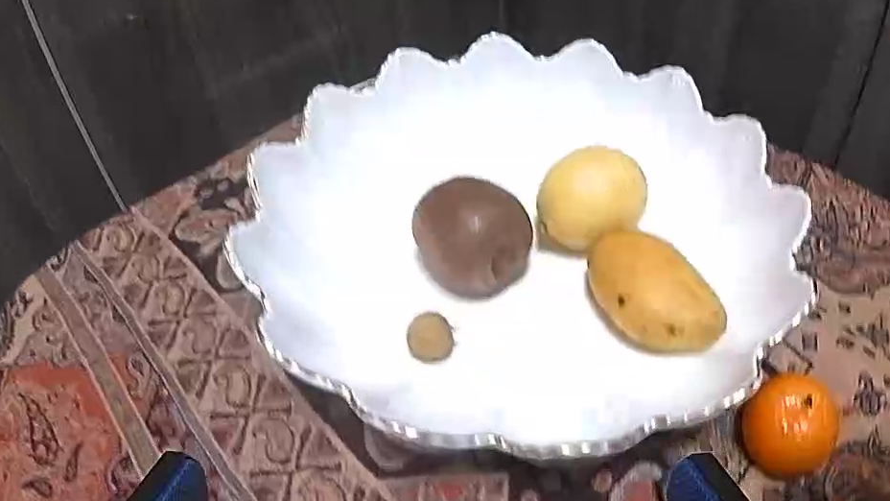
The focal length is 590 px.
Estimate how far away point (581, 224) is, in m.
0.29
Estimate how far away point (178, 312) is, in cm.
32.5
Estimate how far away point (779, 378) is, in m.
0.23
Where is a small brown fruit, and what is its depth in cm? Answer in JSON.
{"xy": [431, 337], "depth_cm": 27.6}
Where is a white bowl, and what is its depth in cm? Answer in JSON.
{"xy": [781, 198], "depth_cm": 26.5}
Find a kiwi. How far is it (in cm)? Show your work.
Position in the image: (471, 236)
Edges: (438, 184), (507, 289)
Size in the image = √((507 − 438)² + (289 − 184)²) = 126 px
Physical size ≈ 6.3 cm
Depth = focal length × physical size / size in the image = 590 × 6.3 / 126 = 29.5 cm
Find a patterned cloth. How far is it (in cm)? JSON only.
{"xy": [81, 409], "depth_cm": 28.4}
